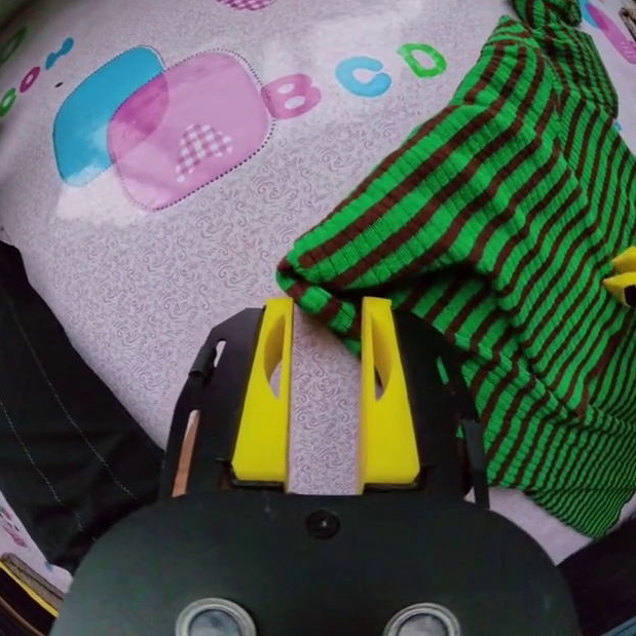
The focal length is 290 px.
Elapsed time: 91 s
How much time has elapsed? 91 seconds have elapsed.
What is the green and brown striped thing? It is a ribbed knit garment or piece of cloth.
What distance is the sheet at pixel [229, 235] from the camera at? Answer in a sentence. The depth is 0.177 meters.
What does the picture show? A black and yellow gripper is held at the corner of a striped knit cloth on a pale printed surface.
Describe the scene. A black gripper with yellow fingers points at a green and brown striped knit garment. The garment lies on a pale patterned cloth printed with colorful letters and rounded pink and blue shapes. Dark fabric is visible at the left, and part of another yellow-tipped object shows at the right edge.
